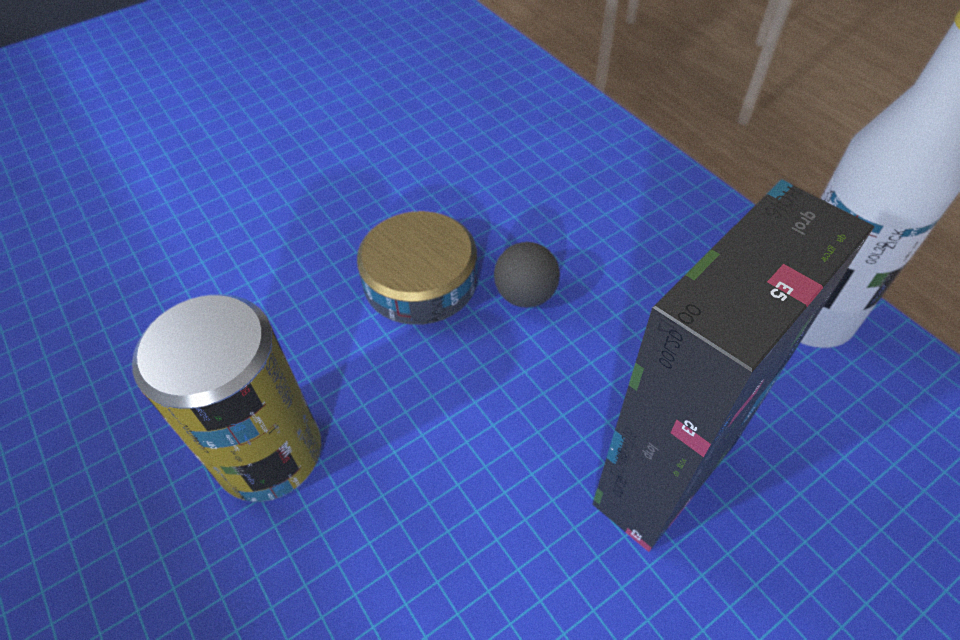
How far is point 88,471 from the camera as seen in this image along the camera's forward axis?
0.414 metres

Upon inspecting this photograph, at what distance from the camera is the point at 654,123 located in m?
1.734

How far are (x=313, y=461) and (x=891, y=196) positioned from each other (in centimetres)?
35.4

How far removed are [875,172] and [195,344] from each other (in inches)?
14.03

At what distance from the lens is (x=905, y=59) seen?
1878mm

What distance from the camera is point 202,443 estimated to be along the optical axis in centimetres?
33.5

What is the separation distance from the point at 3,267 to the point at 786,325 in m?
0.553

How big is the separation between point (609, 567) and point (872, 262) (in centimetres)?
23.1

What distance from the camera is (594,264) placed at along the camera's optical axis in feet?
1.660

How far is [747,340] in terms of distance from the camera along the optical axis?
0.758ft

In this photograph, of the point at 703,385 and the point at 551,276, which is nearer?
the point at 703,385

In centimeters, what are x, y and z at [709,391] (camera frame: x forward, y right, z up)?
(24.7, 8.5, -2.6)

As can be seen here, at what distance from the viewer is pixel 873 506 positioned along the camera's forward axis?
391mm

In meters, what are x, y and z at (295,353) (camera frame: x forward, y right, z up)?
(0.463, -0.127, -0.023)

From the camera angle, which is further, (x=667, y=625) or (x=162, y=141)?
(x=162, y=141)

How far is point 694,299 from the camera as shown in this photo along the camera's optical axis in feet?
0.794

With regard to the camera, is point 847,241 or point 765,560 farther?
point 765,560
